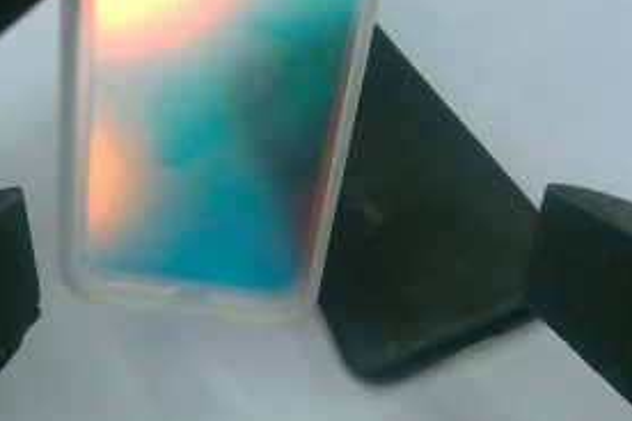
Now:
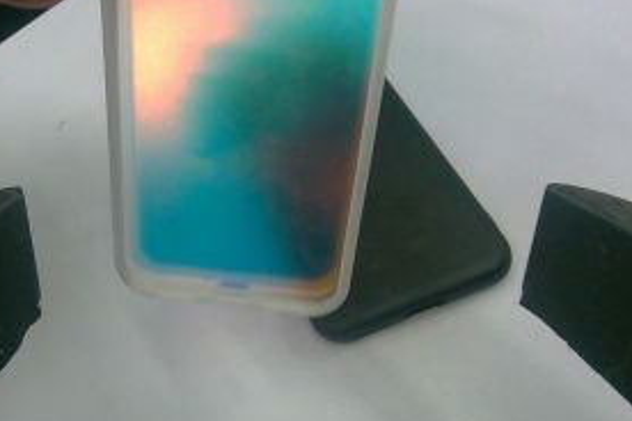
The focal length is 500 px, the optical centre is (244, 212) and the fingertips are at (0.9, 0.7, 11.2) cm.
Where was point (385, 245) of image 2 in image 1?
[426, 265]
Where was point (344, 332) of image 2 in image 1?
[386, 372]
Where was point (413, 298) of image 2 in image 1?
[464, 328]
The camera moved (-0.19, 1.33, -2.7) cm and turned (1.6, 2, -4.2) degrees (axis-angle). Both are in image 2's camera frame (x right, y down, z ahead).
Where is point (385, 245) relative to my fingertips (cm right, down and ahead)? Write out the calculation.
Match in image 1: (426, 265)
Lens distortion: small
Corrected for the turn = (426, 265) rotated by (-1.6, -2, 4.2) degrees = (402, 291)
Disparity in y = 291 - 245 = 46 px
Pixels from centre = 291 - 212 = 79 px
Depth = (focal length * move down - pixels from centre * move ahead) / disparity = (500 * 1.33 - 79 * (-2.7)) / 46 = (665 - (-213.3)) / 46 = 878.3 / 46 = 19.1 cm
Right of the camera = (x - centre x) * depth / focal length = (385 - 244) * 19.1 / 500 = 5.4 cm
Down from the camera = (y - centre y) * depth / focal length = (245 - 212) * 19.1 / 500 = 1.3 cm
Offset = (right, down, depth) - fingertips = (5.4, 1.3, 19.1) - (0.9, 0.7, 11.2) = (4.5, 0.6, 7.9) cm
Between the fingers? no
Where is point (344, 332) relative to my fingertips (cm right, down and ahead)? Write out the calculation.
Match in image 1: (386, 372)
Lens distortion: small
Corrected for the turn = (386, 372) rotated by (-1.6, -2, 4.2) degrees = (356, 395)
Disparity in y = 395 - 332 = 63 px
Pixels from centre = 395 - 212 = 183 px
Depth = (focal length * move down - pixels from centre * move ahead) / disparity = (500 * 1.33 - 183 * (-2.7)) / 63 = (665 - (-494.1)) / 63 = 1159.1 / 63 = 18.4 cm
Right of the camera = (x - centre x) * depth / focal length = (344 - 244) * 18.4 / 500 = 3.7 cm
Down from the camera = (y - centre y) * depth / focal length = (332 - 212) * 18.4 / 500 = 4.4 cm
Offset = (right, down, depth) - fingertips = (3.7, 4.4, 18.4) - (0.9, 0.7, 11.2) = (2.8, 3.7, 7.2) cm
Between the fingers? no
